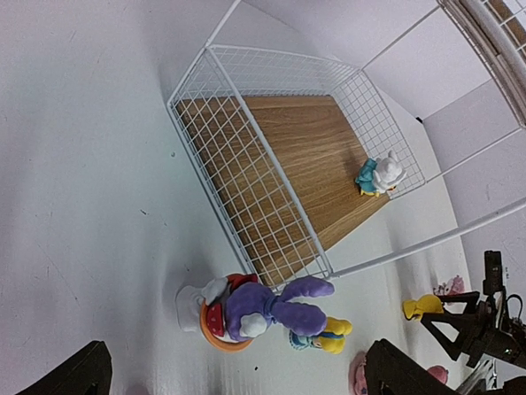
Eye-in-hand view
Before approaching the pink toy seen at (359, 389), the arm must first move 13 cm to the right and 20 cm down.
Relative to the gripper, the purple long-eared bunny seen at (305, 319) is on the right.
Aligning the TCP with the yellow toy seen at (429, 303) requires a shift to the right.
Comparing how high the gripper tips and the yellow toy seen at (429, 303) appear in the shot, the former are lower.
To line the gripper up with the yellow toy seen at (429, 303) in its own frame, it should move 26 cm to the right and 18 cm down.
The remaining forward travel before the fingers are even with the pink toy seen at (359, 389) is 9 cm.
